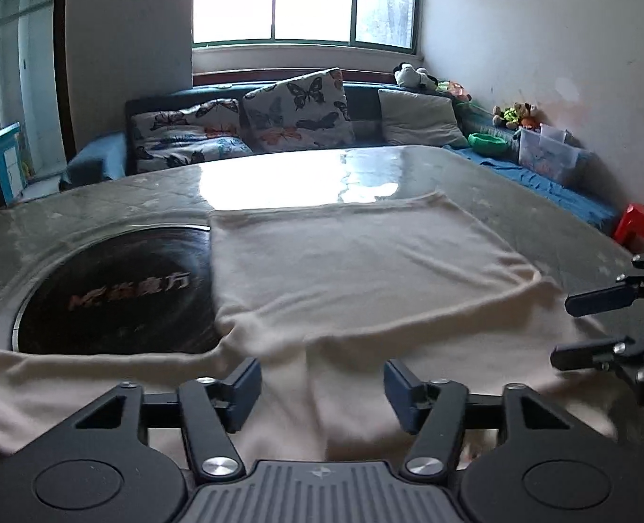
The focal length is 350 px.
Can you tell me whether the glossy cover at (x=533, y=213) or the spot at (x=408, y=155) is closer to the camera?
glossy cover at (x=533, y=213)

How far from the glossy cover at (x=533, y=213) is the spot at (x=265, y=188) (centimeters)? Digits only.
38.0

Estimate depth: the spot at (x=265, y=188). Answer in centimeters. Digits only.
45.6

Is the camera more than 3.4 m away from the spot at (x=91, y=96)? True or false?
false

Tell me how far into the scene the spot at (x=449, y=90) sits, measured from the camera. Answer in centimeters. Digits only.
230.4

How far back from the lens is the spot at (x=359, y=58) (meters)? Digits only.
2.635

